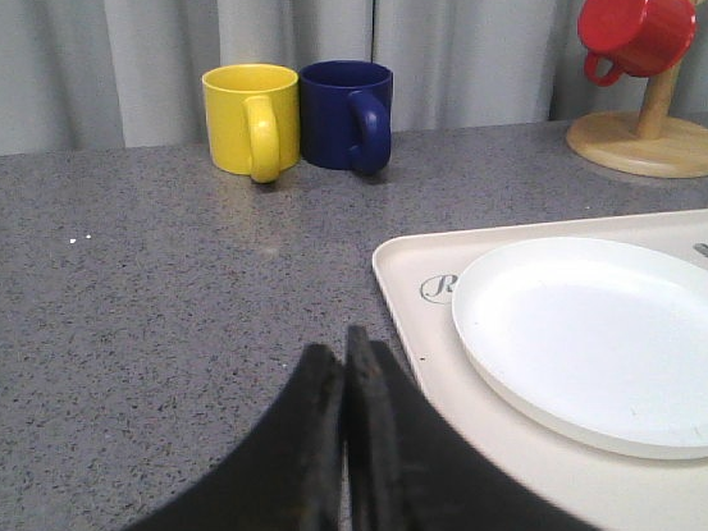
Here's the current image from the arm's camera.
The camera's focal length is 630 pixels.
Which one is more in the foreground, the spot at [394, 0] or the spot at [210, 417]? Reply in plain English. -> When the spot at [394, 0] and the spot at [210, 417] are compared by distance to the camera, the closer is the spot at [210, 417].
i need the depth for the spot at [694, 440]
Reply in plain English. -> Seen from the camera, the spot at [694, 440] lies at a depth of 31.1 cm.
Could you estimate how far the spot at [231, 131] is from the camera? Reply in plain English. -> The estimated depth of the spot at [231, 131] from the camera is 55.8 cm.
Would you say the spot at [0, 41] lies more than 100 cm from where the camera is? Yes or no? -> no
Work out how far the spot at [158, 31] is from the camera's viewpoint. Reply in plain English. -> The camera is separated from the spot at [158, 31] by 58.7 cm.
Depth estimate for the spot at [28, 219], please. Reply in plain English. -> The camera sees the spot at [28, 219] at a depth of 50.8 cm.
